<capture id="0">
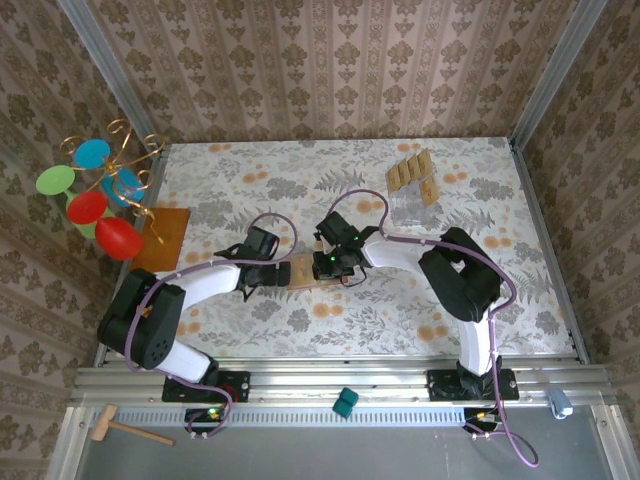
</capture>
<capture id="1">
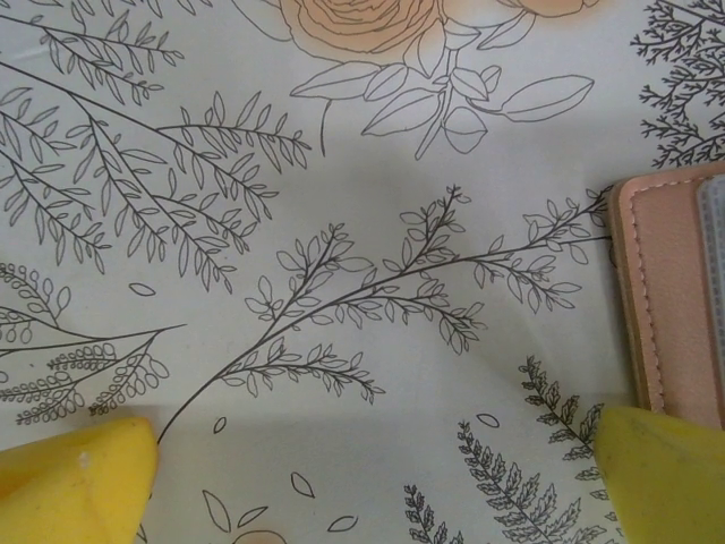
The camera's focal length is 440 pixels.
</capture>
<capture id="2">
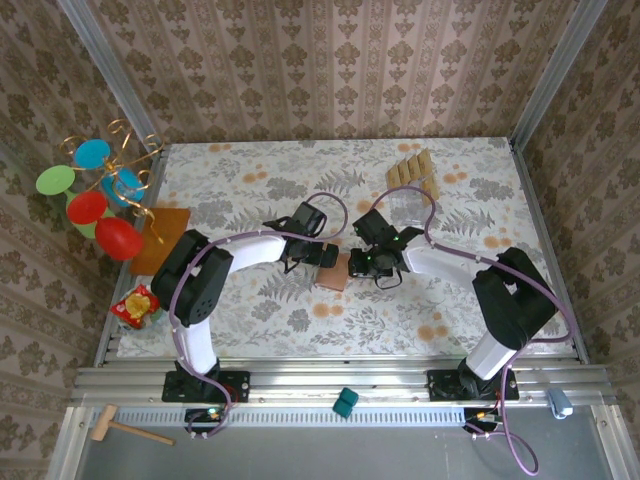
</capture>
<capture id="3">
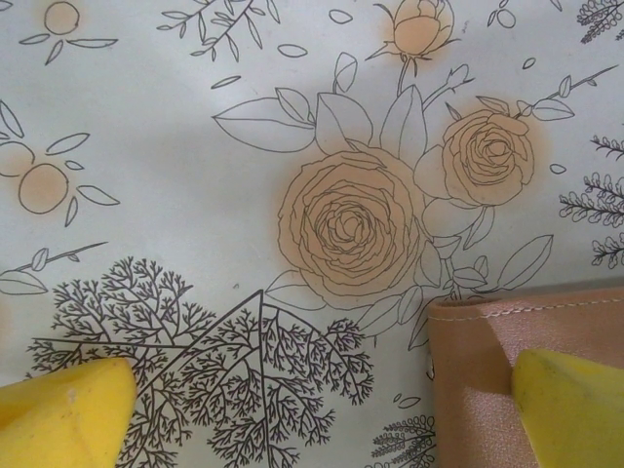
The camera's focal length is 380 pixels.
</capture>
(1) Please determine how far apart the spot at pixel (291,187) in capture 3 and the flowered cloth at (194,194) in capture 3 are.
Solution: 1.0 in
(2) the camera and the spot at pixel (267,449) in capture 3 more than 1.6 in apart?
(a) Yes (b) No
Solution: (a) Yes
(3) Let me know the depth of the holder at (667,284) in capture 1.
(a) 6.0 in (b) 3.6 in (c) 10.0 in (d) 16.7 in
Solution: (b) 3.6 in
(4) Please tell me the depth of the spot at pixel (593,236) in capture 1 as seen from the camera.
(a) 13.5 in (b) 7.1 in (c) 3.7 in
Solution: (c) 3.7 in
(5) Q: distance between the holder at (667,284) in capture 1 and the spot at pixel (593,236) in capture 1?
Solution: 0.7 in
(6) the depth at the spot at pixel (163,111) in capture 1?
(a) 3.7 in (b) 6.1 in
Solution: (a) 3.7 in
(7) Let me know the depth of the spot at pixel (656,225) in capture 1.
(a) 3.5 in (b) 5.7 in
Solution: (a) 3.5 in
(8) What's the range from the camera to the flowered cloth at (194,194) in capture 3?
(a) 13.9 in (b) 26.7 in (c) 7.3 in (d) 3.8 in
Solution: (d) 3.8 in
